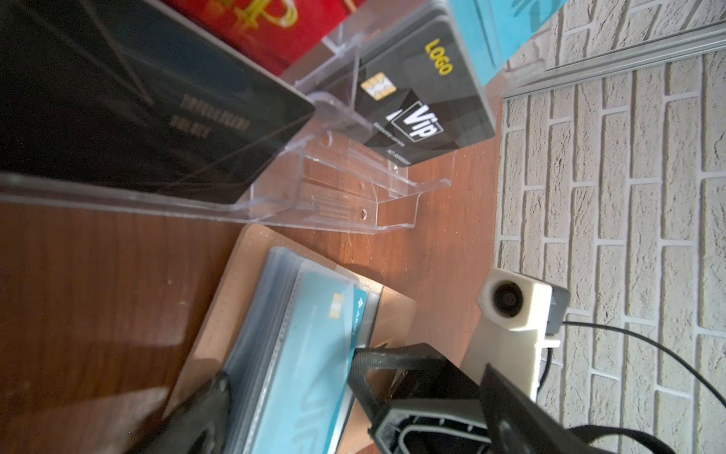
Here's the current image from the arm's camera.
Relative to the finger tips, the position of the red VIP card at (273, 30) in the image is higher.
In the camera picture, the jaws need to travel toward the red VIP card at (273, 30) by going up.
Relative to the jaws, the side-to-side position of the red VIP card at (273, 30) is 21 millimetres to the left.
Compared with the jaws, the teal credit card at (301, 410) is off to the left.
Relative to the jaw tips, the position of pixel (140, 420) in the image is lower.
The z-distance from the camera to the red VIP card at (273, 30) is 67 millimetres.
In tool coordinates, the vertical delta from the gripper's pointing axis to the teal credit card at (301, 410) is 32 millimetres down.
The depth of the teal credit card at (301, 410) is 117 millimetres.
